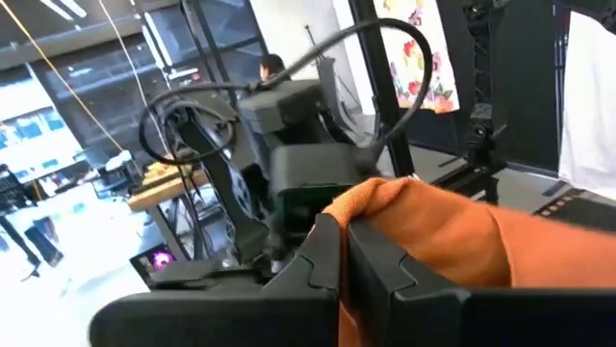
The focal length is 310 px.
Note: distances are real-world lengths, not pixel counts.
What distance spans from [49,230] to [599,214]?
480.7 centimetres

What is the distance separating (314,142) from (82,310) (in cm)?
306.3

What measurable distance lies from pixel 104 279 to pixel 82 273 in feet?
1.60

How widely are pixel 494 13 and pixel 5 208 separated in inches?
178.29

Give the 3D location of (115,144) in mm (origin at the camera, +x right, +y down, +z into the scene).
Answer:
(-2362, -391, 3746)

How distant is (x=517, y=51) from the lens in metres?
1.91

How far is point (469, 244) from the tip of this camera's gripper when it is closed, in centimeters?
4.7

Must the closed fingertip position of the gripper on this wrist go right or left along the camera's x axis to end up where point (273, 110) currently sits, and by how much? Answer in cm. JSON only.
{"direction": "left", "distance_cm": 3.5}

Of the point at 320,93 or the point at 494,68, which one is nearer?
the point at 320,93

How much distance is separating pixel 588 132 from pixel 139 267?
2721 millimetres

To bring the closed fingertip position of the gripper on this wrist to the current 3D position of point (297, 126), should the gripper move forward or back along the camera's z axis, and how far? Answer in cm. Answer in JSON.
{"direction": "forward", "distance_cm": 11.6}

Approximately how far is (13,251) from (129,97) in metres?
2.08

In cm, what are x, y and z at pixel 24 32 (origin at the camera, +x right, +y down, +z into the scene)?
(-304.4, -152.9, 328.6)

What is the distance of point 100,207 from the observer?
3.62m

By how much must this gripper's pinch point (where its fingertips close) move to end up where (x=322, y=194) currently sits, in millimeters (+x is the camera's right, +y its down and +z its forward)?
(-4, -9, 64)

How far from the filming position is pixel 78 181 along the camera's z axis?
11.532ft

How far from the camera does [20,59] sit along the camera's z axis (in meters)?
3.31

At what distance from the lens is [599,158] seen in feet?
5.47

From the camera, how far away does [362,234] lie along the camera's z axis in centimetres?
8.7

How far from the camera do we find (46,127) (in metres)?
3.41

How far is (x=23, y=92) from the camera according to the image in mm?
3345

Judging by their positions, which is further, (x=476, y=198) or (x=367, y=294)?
(x=476, y=198)

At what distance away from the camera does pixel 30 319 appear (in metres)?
2.58

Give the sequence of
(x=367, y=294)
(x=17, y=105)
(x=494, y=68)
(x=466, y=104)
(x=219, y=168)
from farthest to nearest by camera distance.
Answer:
1. (x=17, y=105)
2. (x=466, y=104)
3. (x=494, y=68)
4. (x=219, y=168)
5. (x=367, y=294)

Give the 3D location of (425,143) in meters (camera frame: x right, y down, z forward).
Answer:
(1.123, -0.325, 3.042)

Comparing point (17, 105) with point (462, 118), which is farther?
point (17, 105)

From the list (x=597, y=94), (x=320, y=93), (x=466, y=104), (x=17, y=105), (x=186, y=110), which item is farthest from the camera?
(x=17, y=105)
